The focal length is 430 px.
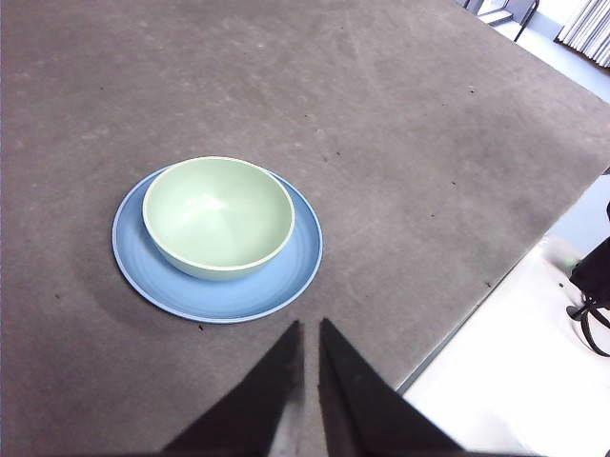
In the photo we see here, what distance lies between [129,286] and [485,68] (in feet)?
2.450

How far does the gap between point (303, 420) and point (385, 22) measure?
76.0cm

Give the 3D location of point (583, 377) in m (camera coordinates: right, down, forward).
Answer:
(0.276, 0.151, 0.440)

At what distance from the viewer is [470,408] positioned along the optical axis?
1.297ft

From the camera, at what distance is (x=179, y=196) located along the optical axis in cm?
43.2

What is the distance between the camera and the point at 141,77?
582 millimetres

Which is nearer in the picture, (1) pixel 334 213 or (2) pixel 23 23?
(1) pixel 334 213

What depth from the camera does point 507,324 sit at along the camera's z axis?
46.2cm

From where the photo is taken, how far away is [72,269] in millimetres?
393

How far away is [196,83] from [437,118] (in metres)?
0.366

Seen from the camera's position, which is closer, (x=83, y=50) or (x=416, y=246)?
(x=416, y=246)

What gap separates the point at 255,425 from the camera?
0.073m

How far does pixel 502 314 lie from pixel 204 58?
530mm

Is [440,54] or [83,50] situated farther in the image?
[440,54]

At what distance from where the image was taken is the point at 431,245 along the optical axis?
1.674 feet

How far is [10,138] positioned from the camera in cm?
46.8

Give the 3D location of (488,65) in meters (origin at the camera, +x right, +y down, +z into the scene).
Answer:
(0.339, -0.316, 0.837)

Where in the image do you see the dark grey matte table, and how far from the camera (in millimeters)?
(401, 143), 621 millimeters
